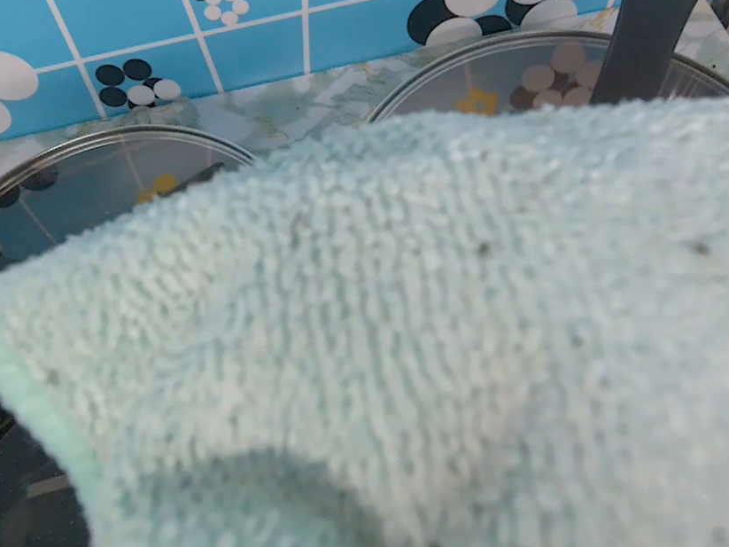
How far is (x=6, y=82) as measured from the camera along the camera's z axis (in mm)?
502

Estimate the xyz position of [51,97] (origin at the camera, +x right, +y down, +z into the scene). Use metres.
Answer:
(-0.295, -0.156, 0.528)

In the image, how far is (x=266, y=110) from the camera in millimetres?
551

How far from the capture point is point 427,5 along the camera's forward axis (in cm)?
52.6

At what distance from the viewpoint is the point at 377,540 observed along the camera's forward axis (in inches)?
2.65

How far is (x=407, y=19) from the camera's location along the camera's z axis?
537mm

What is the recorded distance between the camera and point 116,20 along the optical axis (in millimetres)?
473

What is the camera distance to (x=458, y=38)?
0.57 meters

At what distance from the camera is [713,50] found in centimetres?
54.5

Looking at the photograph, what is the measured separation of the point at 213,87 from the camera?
0.56m
